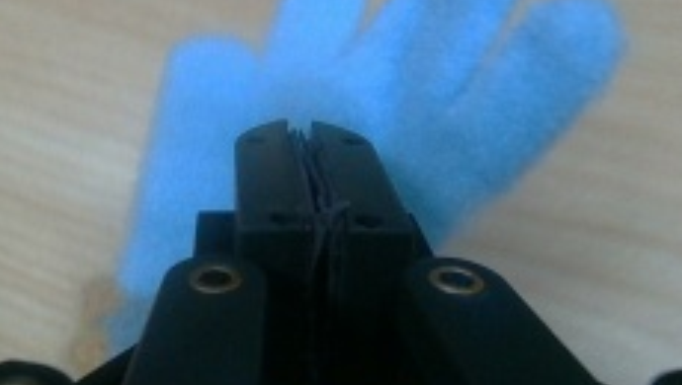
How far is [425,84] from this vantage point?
0.197 metres

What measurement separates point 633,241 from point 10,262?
0.544 feet

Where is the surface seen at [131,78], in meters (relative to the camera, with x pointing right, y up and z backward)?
(-0.069, 0.038, -0.204)

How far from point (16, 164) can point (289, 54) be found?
94 mm

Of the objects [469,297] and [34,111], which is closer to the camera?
[469,297]

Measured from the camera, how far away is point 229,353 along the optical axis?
0.063 m

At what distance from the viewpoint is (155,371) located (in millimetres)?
59

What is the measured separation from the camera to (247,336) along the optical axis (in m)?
0.066

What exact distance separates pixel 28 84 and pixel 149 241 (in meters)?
0.079

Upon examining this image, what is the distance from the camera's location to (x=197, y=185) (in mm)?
184

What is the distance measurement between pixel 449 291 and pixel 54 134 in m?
0.158

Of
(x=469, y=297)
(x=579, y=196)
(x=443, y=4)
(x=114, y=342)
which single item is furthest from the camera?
(x=443, y=4)

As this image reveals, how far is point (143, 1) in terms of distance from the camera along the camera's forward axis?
8.71 inches

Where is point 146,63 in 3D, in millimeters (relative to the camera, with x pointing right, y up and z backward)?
(-65, 43, -207)

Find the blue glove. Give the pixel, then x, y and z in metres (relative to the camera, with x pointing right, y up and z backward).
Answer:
[434, 75], at (0.027, 0.035, -0.199)

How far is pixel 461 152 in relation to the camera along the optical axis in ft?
0.618

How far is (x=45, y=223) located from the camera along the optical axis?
178 millimetres
